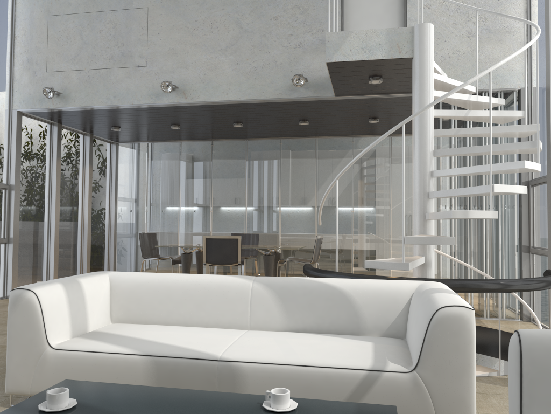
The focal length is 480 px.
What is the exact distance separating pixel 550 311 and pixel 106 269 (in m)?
7.75

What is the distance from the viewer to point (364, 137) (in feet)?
28.4

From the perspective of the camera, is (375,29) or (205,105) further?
(205,105)

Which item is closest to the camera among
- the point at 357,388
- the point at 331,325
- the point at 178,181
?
the point at 357,388

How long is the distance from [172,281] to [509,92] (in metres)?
4.68

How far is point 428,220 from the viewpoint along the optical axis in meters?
4.46

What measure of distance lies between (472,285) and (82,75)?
577cm

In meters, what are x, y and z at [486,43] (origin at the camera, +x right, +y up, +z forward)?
(2.50, 1.93, 5.66)

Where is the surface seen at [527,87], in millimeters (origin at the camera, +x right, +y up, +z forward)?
(2933, 1387, 5552)

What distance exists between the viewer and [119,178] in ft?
31.3

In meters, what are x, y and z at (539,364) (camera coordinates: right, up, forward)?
(0.92, -0.54, 1.65)

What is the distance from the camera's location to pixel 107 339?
285 centimetres

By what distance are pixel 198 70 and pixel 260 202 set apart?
3.21 meters

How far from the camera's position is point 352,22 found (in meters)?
6.04

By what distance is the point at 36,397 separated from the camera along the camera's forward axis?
1892 mm

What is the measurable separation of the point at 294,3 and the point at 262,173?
349cm

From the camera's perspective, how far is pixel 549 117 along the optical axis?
467 cm

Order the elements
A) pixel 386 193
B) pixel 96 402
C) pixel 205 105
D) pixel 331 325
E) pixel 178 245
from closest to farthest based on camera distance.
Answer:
pixel 96 402 < pixel 331 325 < pixel 205 105 < pixel 178 245 < pixel 386 193

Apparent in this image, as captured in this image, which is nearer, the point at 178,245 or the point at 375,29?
the point at 375,29

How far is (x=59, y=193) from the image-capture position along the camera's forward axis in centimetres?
782

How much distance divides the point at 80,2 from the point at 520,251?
664cm

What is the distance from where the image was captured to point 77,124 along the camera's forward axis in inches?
310

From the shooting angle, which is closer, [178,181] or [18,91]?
[18,91]
